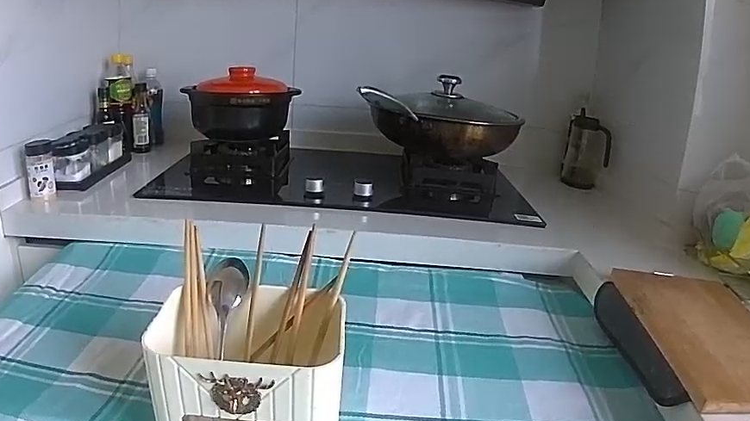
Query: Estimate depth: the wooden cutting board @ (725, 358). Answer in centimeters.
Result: 49 centimeters
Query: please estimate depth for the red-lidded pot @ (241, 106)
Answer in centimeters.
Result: 98 centimeters
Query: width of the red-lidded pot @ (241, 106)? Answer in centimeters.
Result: 20 centimeters
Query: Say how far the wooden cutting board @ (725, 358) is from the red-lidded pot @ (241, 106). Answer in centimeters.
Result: 91 centimeters
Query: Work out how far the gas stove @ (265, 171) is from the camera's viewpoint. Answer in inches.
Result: 41 inches
